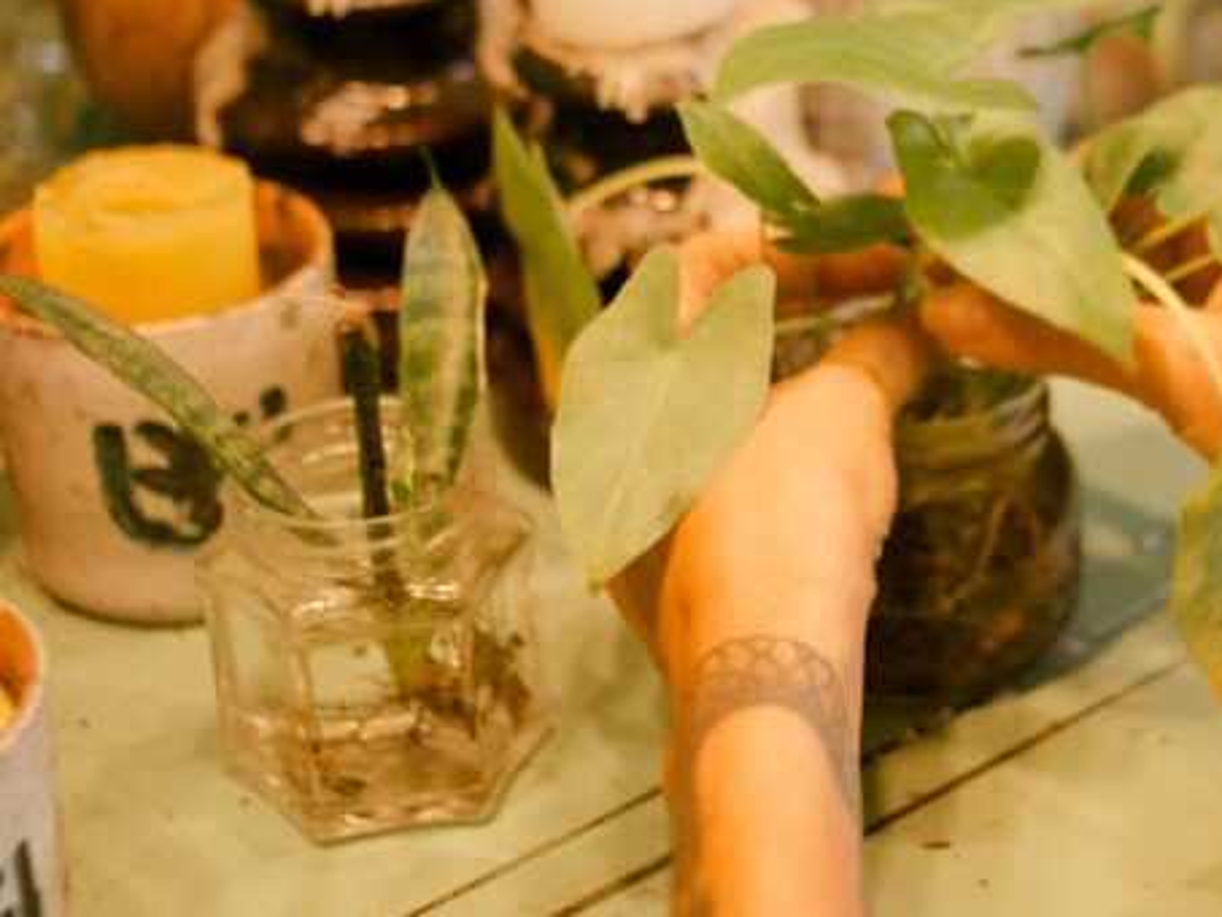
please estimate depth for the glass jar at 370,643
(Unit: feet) 4.4 feet
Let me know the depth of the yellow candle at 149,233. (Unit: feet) 4.5 feet
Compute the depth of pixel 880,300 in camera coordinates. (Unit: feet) 4.5 feet
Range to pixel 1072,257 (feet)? 4.1 feet
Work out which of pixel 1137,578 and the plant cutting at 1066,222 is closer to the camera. The plant cutting at 1066,222
